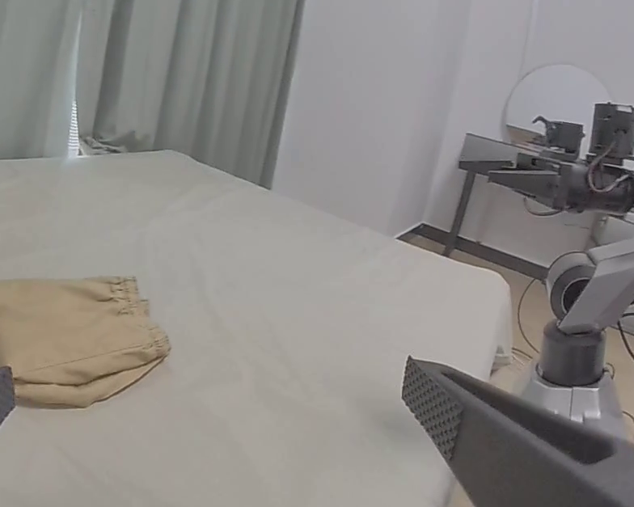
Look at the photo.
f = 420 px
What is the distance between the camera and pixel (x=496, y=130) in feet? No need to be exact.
8

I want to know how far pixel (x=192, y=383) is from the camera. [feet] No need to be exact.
2

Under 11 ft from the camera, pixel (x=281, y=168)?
Yes

